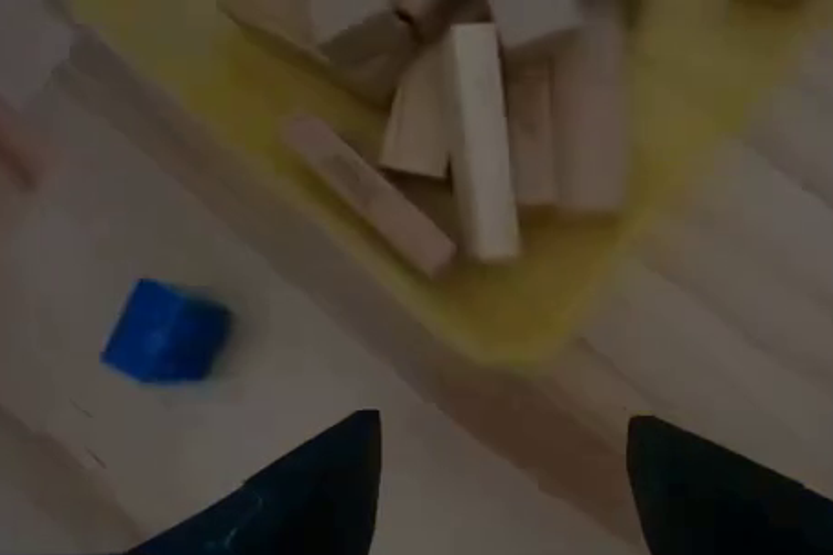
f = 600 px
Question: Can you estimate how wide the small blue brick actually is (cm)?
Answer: Around 3.4 cm

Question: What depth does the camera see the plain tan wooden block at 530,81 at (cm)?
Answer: Around 19.2 cm

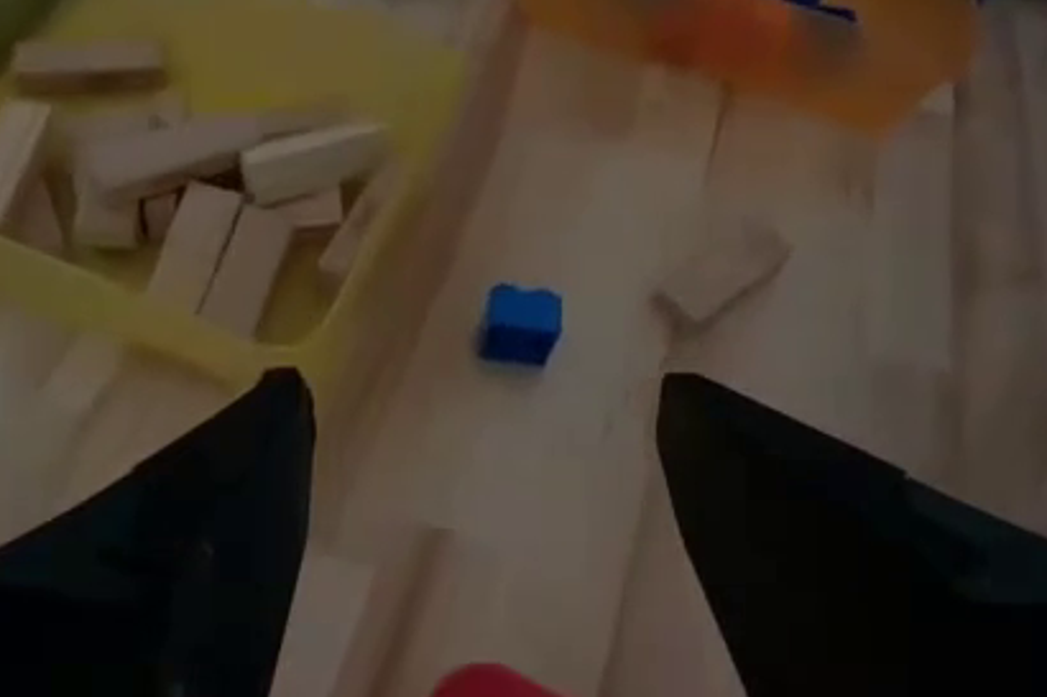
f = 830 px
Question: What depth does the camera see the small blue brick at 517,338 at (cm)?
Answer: Around 36.0 cm

